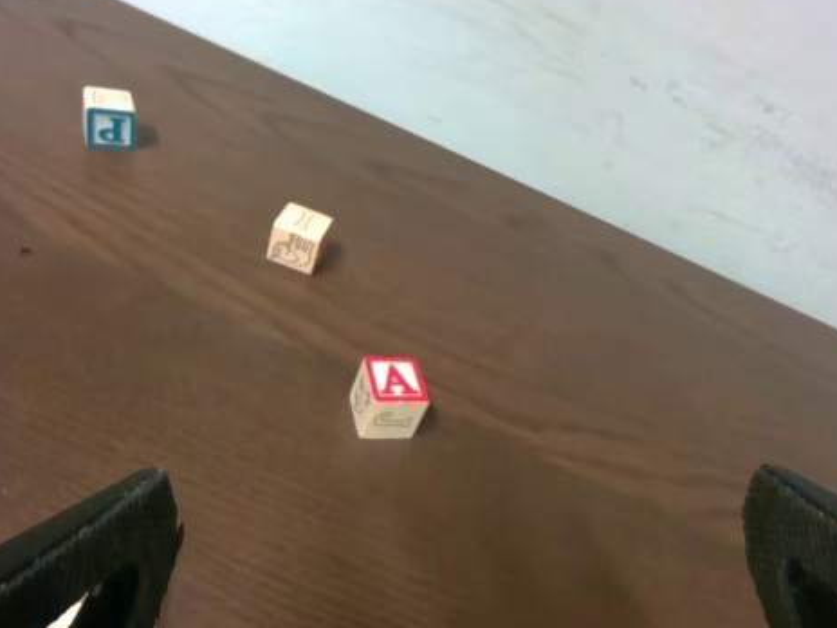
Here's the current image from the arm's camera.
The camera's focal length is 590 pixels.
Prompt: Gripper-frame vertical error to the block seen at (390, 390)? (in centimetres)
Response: In the gripper's frame, the vertical correction needed to align with the block seen at (390, 390) is 8.8 cm down.

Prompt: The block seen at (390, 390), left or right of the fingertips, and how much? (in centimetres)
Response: For the block seen at (390, 390): 3.1 cm to the left.

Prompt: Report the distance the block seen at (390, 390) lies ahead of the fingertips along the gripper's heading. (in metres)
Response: 0.171 m or so.

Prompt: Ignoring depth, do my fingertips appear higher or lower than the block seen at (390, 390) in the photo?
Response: The fingertips are lower in the photo.

